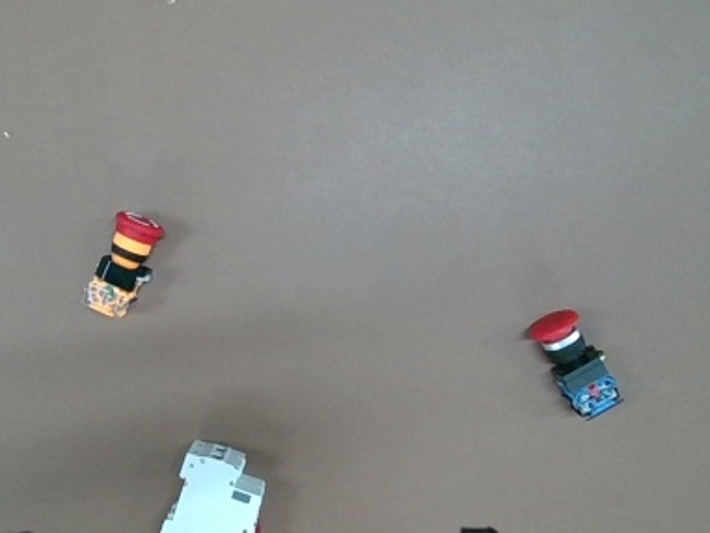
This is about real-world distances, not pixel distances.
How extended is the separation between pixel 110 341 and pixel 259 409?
0.431 feet

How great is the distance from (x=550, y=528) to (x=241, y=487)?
25.1cm

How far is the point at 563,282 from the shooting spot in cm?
57.4

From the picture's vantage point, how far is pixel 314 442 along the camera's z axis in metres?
0.576

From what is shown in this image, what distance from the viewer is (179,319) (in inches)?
22.24

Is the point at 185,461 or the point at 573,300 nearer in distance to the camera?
the point at 185,461

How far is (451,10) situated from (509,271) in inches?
8.03

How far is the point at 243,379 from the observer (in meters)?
0.570

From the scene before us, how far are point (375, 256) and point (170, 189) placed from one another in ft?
0.554

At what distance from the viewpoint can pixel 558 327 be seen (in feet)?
1.804

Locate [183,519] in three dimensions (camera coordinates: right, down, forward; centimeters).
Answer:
(-13.2, 19.4, 53.9)

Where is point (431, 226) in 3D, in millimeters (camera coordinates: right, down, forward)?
(58, -31, 568)

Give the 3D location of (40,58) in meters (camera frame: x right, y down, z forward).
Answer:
(-0.247, -0.163, 0.547)

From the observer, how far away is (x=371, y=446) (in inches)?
22.74

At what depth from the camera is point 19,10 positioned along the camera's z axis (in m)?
0.544

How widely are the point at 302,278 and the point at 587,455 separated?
0.266 m

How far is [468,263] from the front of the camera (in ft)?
1.873

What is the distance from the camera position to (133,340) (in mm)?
564

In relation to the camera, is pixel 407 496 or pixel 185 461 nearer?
pixel 185 461

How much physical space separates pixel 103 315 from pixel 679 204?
45.7cm
